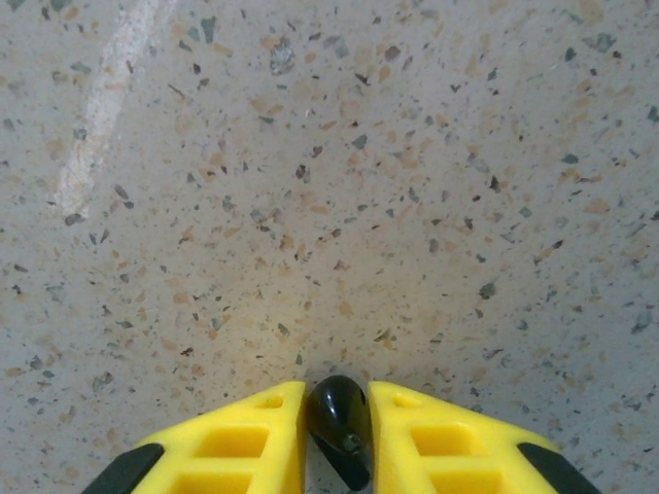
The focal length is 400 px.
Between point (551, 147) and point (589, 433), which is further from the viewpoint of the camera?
point (589, 433)

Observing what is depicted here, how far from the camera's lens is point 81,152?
3.01 inches

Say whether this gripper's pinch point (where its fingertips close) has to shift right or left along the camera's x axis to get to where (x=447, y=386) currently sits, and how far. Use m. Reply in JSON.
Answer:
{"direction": "right", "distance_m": 0.026}

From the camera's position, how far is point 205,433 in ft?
0.222

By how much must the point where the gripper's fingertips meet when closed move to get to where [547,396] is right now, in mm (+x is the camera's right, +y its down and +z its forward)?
(50, 0, 2)

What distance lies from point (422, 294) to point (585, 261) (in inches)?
1.38

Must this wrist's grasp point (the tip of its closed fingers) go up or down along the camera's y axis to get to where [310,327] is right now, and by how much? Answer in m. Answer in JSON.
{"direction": "up", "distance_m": 0.018}

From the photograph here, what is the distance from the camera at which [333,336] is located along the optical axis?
0.089m

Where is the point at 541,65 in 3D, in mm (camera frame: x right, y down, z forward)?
(39, -34, 73)

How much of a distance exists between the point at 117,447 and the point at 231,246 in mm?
59

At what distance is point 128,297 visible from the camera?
0.085 metres

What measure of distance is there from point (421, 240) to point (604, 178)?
38 millimetres

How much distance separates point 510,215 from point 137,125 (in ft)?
0.246

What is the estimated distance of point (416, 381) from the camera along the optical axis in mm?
93

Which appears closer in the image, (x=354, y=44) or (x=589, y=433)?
(x=354, y=44)

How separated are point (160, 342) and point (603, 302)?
0.098 meters

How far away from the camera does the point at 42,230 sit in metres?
0.081

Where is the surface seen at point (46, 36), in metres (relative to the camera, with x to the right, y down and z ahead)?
(-0.050, -0.038, 0.071)

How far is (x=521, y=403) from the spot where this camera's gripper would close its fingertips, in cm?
4.4

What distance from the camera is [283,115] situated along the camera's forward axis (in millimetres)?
75

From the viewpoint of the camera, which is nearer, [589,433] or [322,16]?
[322,16]

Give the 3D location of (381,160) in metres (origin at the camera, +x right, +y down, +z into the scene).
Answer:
(0.010, -0.018, 0.078)

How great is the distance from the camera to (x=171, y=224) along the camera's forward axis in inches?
3.18

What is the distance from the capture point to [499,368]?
9.2cm

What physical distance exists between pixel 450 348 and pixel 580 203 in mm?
41
